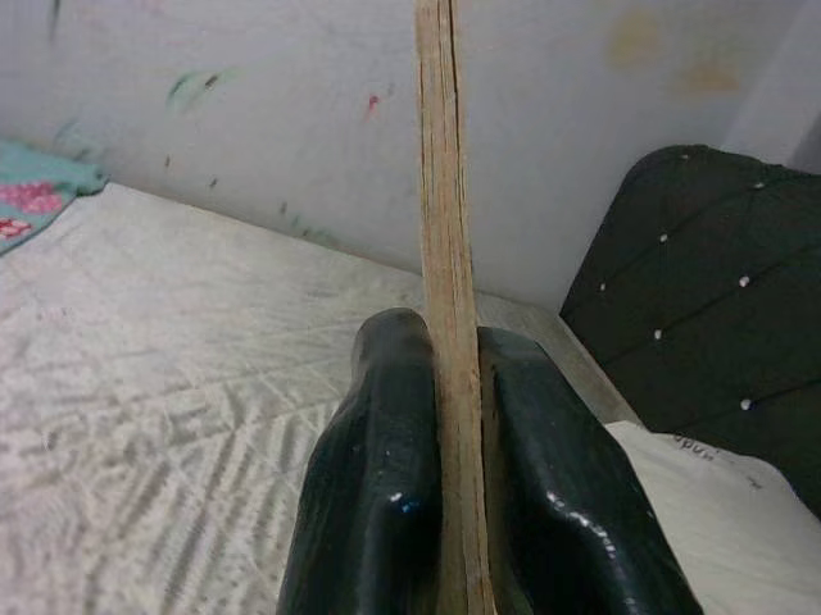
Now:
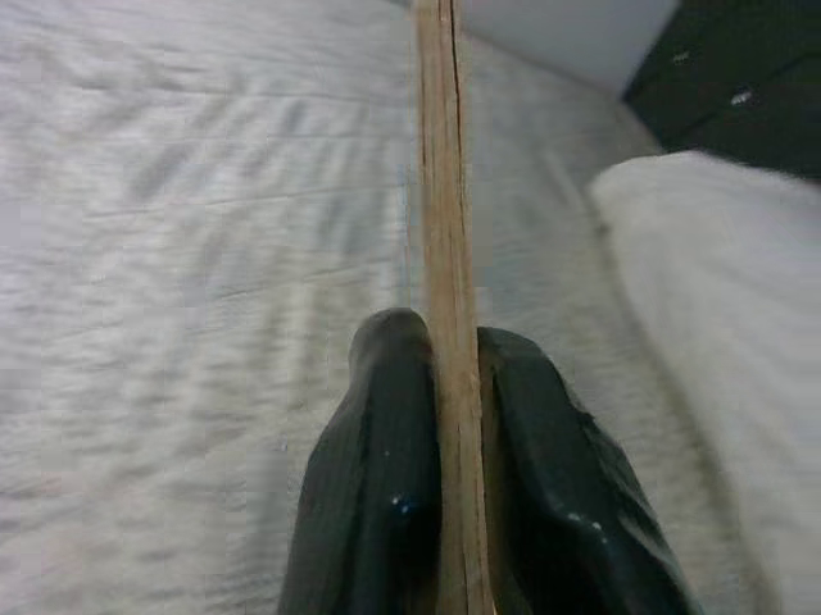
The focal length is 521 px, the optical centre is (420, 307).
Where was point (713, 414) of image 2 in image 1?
out of view
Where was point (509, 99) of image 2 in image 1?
hidden
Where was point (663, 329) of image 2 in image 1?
out of view
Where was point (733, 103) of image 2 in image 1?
[653, 338]
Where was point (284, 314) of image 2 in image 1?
out of view
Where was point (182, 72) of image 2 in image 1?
[186, 416]
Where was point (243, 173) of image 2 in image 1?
[246, 536]
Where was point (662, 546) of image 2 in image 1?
on the gripper
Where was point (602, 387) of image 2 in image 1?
out of view
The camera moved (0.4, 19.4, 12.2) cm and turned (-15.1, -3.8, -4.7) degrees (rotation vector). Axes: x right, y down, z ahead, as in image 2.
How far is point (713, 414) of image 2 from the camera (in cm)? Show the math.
In image 1: out of view, so can't triangulate
Depth ≈ 41.0 cm
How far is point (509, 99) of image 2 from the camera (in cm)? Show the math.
In image 1: hidden, so can't triangulate
Depth ≈ 98.6 cm
